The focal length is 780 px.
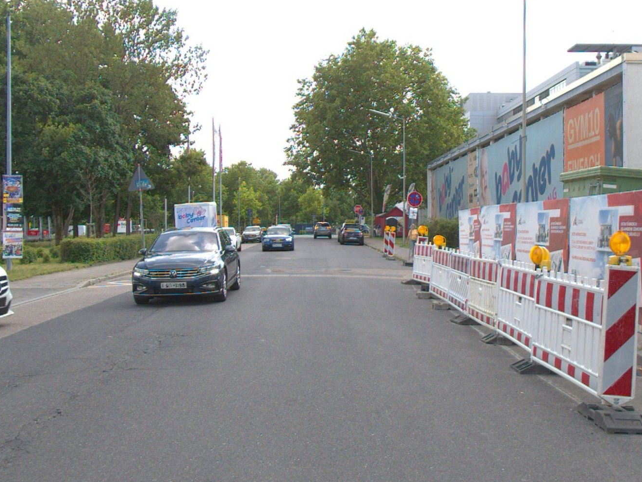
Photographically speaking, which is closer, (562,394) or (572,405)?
(572,405)

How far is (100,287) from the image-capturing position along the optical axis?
870 inches

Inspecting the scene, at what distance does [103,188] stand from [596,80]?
117 ft

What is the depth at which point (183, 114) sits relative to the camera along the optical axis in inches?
2473

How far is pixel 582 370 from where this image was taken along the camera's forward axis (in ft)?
27.5

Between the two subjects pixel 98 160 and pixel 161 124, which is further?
pixel 161 124

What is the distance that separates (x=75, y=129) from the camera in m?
50.2

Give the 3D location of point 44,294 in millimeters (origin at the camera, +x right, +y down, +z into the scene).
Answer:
(-7076, 1300, 20361)

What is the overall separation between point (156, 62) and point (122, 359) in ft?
169

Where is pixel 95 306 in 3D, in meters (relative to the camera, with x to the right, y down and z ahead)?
(-4.64, 1.28, 16.29)

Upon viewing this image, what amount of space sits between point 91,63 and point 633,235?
51.3 meters

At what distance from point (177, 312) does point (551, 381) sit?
26.1 feet

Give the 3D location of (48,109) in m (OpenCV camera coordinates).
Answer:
(-17.71, -8.18, 51.50)

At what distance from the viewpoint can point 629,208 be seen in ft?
34.9

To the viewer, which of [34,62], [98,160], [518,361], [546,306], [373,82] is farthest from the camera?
[373,82]

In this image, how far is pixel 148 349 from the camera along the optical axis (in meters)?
10.1

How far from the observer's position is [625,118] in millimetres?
28725

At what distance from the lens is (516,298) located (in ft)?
33.3

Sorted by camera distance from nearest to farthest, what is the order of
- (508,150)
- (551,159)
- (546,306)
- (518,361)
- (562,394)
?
1. (562,394)
2. (546,306)
3. (518,361)
4. (551,159)
5. (508,150)

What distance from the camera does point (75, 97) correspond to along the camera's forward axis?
2104 inches

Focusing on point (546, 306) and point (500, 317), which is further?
point (500, 317)

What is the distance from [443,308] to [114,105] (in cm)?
4416

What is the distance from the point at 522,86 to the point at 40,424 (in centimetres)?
1916
